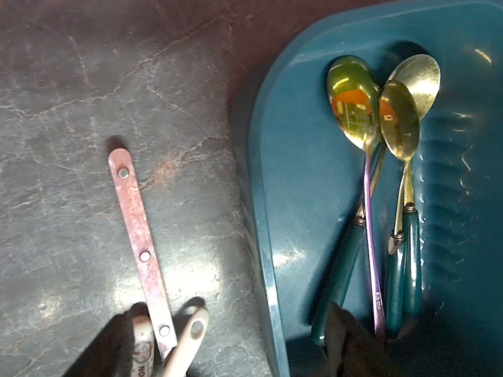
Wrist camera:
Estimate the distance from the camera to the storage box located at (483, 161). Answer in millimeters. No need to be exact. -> Around 201 millimeters
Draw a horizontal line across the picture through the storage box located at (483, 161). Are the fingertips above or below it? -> Below
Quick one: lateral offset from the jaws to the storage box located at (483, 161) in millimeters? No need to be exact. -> Right: 160 millimeters
